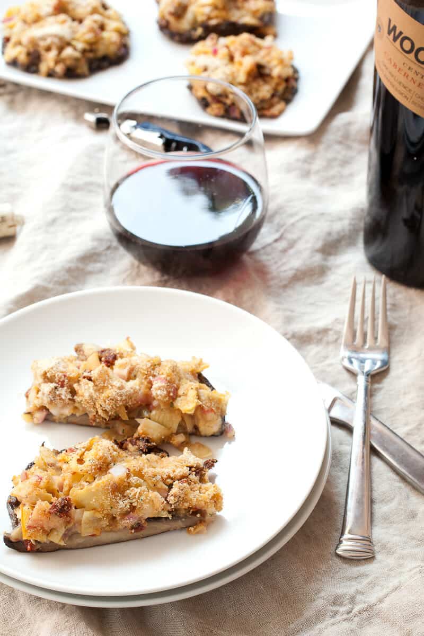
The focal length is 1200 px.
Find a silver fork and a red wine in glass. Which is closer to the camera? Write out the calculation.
Silver fork: at (360, 436), depth ≈ 64.9 cm
Red wine in glass: at (186, 213), depth ≈ 73.4 cm
Compare the depths: 64.9 < 73.4
Closer to the camera: silver fork
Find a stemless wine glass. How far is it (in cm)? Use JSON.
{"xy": [184, 177], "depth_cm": 74.7}
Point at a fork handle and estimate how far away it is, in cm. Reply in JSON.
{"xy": [359, 483], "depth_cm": 63.1}
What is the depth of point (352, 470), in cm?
63.8
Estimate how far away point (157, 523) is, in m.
0.582
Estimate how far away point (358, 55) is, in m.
0.957
